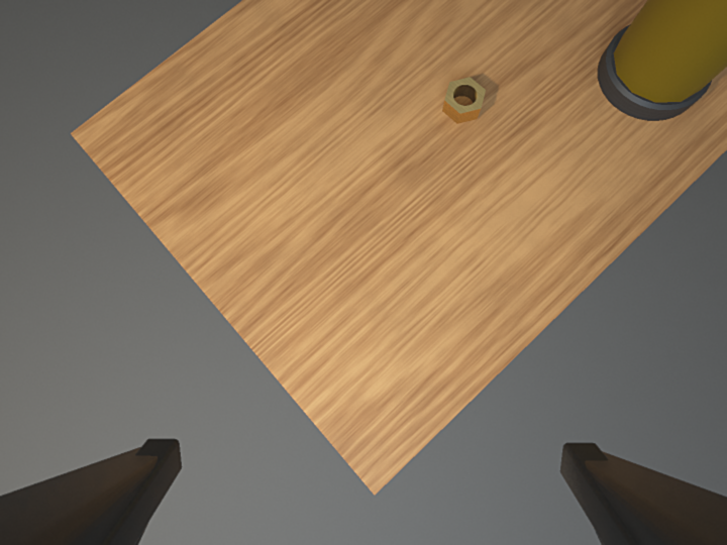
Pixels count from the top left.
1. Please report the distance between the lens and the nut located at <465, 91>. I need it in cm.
In camera coordinates, the nut located at <465, 91> has a depth of 41.1 centimeters.
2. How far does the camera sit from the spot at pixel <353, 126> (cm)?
The camera sees the spot at pixel <353, 126> at a depth of 41.7 centimeters.
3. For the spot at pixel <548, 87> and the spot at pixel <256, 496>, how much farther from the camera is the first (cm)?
From the viewpoint, the spot at pixel <548, 87> is farther than the spot at pixel <256, 496> by approximately 6.6 centimeters.
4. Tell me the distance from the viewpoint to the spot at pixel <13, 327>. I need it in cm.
The spot at pixel <13, 327> sits 39.0 centimeters from the camera.
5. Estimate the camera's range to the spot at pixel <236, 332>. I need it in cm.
The scene depth at the spot at pixel <236, 332> is 38.0 centimeters.
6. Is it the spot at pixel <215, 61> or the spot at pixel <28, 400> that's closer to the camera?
For the spot at pixel <215, 61> versus the spot at pixel <28, 400>, closer to the camera is the spot at pixel <28, 400>.
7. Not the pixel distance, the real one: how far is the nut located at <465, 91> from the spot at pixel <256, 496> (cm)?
As the crow flies, the nut located at <465, 91> to the spot at pixel <256, 496> is 37.9 centimeters.
